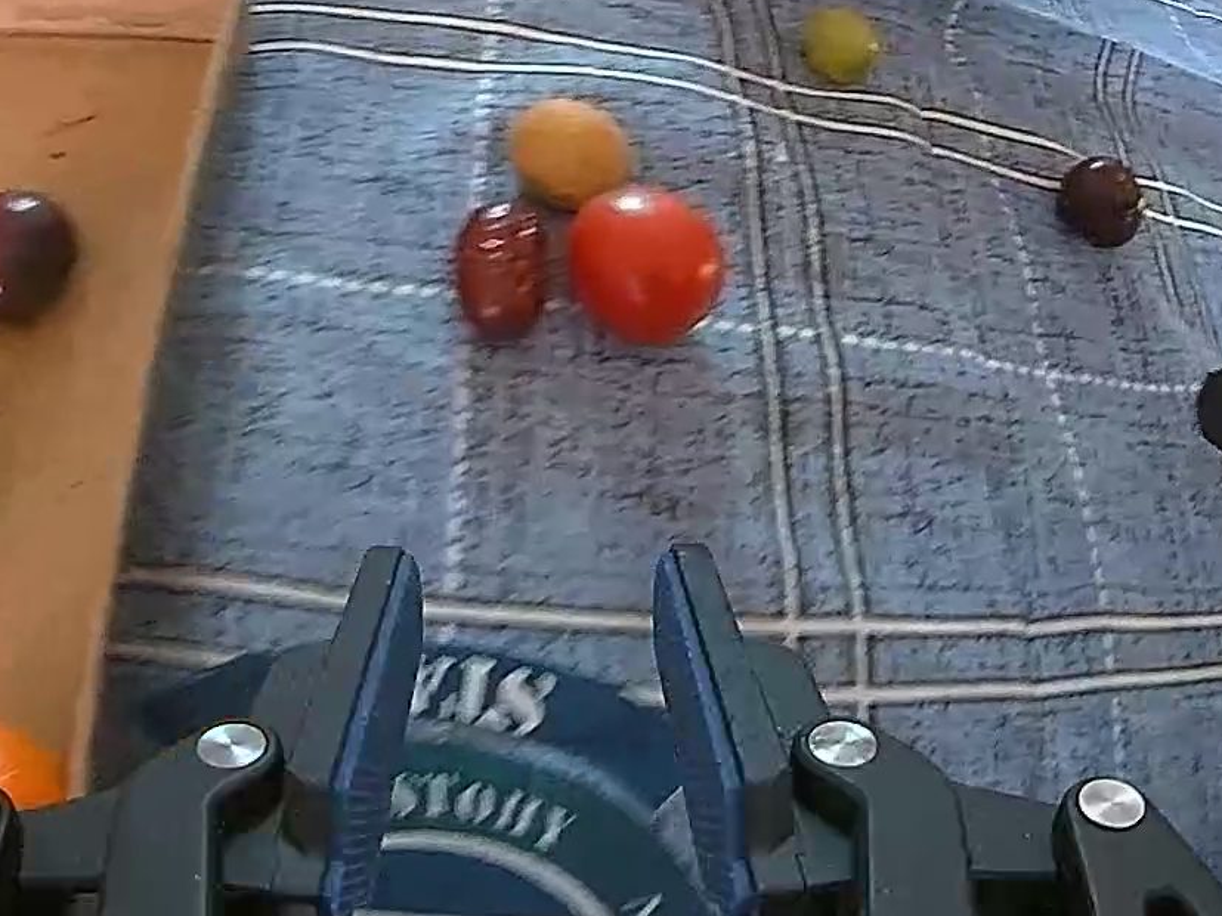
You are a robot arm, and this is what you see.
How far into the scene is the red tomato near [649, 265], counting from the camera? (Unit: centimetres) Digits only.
18.6
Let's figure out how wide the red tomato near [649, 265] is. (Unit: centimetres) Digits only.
3.4
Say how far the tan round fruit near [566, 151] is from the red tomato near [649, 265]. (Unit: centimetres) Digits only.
3.6
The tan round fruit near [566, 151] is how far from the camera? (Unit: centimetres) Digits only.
20.4
